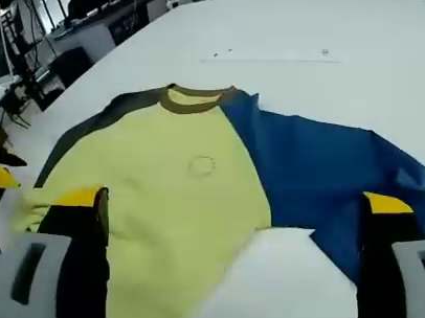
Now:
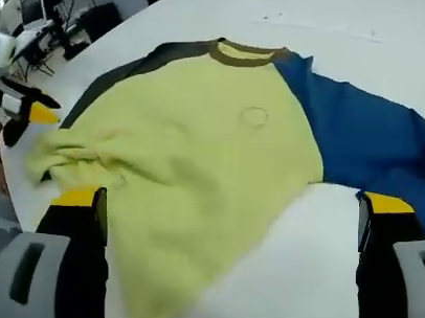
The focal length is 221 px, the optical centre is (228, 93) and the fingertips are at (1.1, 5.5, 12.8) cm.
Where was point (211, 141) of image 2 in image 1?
[162, 195]
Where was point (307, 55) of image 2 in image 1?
[253, 93]
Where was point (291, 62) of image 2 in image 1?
[237, 101]
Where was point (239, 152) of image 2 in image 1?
[187, 203]
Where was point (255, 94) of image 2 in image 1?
[203, 141]
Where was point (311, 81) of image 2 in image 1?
[257, 120]
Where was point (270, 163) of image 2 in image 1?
[218, 213]
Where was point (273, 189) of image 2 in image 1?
[222, 239]
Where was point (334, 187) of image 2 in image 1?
[284, 231]
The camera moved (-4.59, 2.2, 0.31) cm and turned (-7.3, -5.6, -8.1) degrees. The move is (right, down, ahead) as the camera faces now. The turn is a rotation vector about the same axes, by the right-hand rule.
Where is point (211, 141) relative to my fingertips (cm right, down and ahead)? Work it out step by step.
Match in image 1: (162, 195)
Lens distortion: too large to triangulate
Estimated depth ~ 23.5 cm
Right of the camera = (x - centre x) * depth / focal length = (211 - 228) * 23.5 / 221 = -1.8 cm
Down from the camera = (y - centre y) * depth / focal length = (141 - 93) * 23.5 / 221 = 5.1 cm
Offset = (right, down, depth) - fingertips = (-1.8, 5.1, 23.5) - (1.1, 5.5, 12.8) = (-2.9, -0.4, 10.7) cm
Would the fingertips close on that exact spot? no
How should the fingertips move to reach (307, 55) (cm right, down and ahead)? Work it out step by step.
Match in image 1: (253, 93)
Lens distortion: too large to triangulate
Estimated depth ~ 32.9 cm
Right of the camera ~ 12.4 cm
Down from the camera ~ -5.9 cm
Offset = (right, down, depth) - fingertips = (12.4, -5.9, 32.9) - (1.1, 5.5, 12.8) = (11.3, -11.4, 20.1) cm
Would the fingertips close on that exact spot? no
